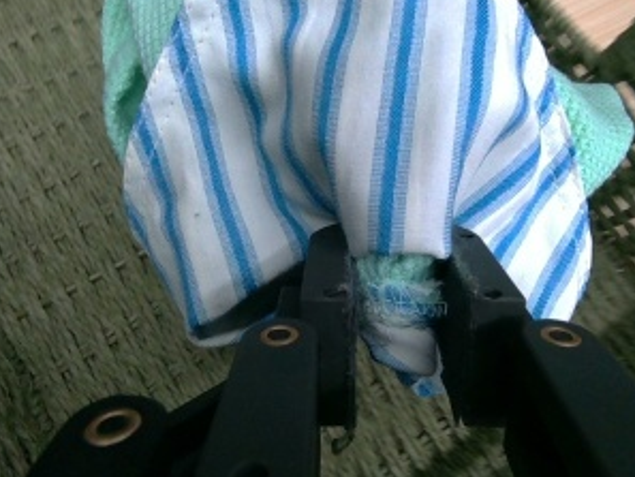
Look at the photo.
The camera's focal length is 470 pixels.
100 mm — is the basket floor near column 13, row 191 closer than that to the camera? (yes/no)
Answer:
no
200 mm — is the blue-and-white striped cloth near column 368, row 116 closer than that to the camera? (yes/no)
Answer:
yes
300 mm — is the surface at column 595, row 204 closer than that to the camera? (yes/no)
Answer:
yes
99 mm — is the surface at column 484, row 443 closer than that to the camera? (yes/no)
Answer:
no
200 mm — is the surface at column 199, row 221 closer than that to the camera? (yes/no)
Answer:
yes
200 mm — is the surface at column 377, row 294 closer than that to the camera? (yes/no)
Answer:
yes
